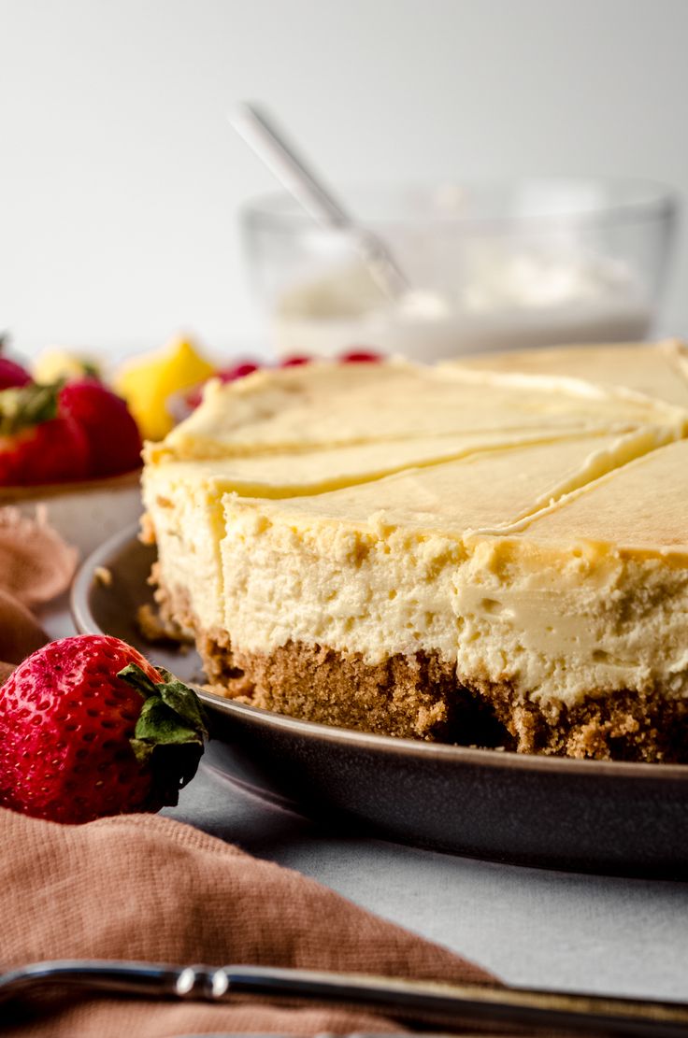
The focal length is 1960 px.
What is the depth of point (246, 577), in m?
0.503
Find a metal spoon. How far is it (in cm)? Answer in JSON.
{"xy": [316, 195], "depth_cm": 81.0}
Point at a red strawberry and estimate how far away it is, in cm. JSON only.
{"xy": [103, 426], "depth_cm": 63.8}
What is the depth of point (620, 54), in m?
1.052
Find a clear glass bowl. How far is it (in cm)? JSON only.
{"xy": [466, 267], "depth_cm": 81.7}
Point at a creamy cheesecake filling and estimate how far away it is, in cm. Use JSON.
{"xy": [359, 478], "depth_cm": 52.9}
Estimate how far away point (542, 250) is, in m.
0.805
